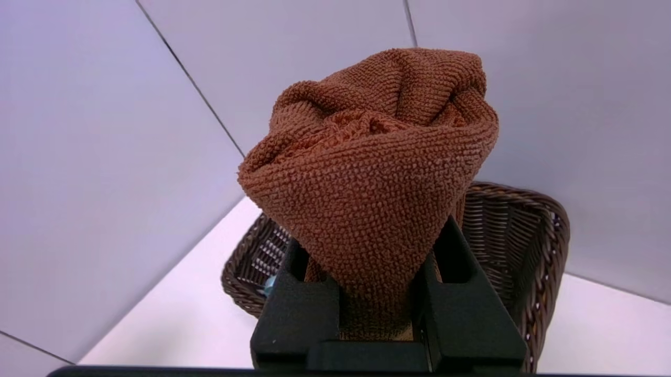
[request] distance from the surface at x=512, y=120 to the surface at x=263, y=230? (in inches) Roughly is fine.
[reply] 11 in or so.
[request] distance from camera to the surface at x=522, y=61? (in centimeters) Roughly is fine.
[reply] Around 22 cm.
